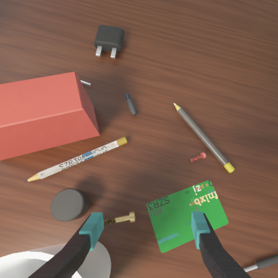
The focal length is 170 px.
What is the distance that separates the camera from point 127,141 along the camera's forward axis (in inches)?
8.69

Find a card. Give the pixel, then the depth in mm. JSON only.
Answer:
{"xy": [178, 211], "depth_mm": 193}

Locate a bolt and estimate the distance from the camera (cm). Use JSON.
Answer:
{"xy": [121, 219], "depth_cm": 18.6}

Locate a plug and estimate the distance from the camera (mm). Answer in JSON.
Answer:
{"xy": [266, 262], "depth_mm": 165}

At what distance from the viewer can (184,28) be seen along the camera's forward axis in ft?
0.998

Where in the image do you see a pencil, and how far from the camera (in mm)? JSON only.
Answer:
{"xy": [78, 159], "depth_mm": 212}

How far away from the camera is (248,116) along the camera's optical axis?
0.237 meters

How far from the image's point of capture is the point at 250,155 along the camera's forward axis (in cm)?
21.6

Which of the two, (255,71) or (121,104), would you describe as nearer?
(121,104)

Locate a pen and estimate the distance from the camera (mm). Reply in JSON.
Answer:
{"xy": [204, 139], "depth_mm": 217}

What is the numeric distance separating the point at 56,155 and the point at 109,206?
0.090 metres

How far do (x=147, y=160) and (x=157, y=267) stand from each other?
0.117 meters

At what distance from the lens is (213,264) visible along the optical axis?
0.072m

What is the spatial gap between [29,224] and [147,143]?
154mm

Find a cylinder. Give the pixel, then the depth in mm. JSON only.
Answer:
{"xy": [69, 204], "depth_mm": 178}

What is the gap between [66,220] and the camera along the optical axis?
0.568 feet

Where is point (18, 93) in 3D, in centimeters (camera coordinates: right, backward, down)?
(-11.1, -17.7, -4.3)

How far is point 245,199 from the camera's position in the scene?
0.195m

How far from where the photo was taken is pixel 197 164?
21.3cm

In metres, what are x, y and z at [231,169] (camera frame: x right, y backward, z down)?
(0.117, -0.201, 0.040)

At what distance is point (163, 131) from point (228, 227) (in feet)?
0.465

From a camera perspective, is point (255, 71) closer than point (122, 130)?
No
